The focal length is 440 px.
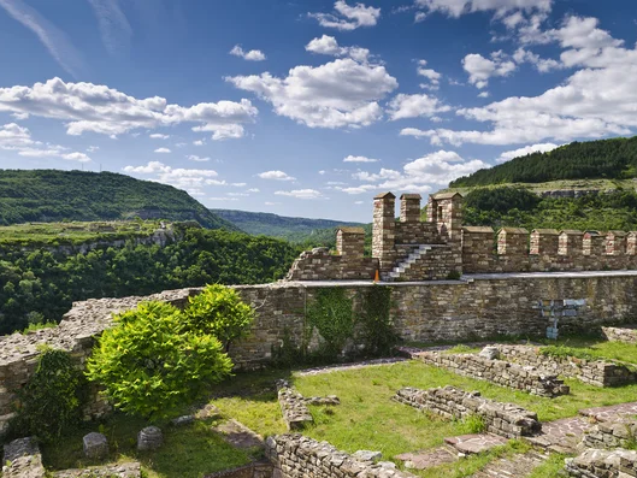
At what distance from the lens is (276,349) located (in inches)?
433

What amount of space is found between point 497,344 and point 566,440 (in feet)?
16.8

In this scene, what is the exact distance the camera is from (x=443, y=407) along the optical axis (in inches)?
302

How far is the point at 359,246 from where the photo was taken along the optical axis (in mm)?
12319

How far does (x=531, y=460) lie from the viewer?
5.87 m

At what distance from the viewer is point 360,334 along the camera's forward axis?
11.7m

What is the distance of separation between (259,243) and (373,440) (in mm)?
38601

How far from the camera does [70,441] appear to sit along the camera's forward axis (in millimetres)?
7043

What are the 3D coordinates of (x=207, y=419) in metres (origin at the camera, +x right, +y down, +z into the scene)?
(-2.02, 3.30, 8.00)

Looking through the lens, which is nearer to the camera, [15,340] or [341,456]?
[341,456]

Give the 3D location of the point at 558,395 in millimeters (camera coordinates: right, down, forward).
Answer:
(4418, 2891, 8246)

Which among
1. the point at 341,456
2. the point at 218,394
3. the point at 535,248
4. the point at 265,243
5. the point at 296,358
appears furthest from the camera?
the point at 265,243

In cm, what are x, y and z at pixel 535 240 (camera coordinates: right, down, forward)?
(691, 4, 1424)

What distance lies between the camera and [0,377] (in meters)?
6.64

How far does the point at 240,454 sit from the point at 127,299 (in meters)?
6.01

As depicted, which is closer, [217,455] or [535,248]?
[217,455]

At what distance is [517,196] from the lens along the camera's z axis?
168ft

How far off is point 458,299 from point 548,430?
5.83m

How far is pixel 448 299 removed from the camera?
12282 millimetres

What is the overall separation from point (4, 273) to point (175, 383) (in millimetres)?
45133

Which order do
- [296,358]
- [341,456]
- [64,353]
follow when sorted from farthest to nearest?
1. [296,358]
2. [64,353]
3. [341,456]

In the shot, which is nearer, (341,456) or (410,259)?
(341,456)

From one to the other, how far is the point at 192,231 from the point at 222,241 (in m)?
7.08
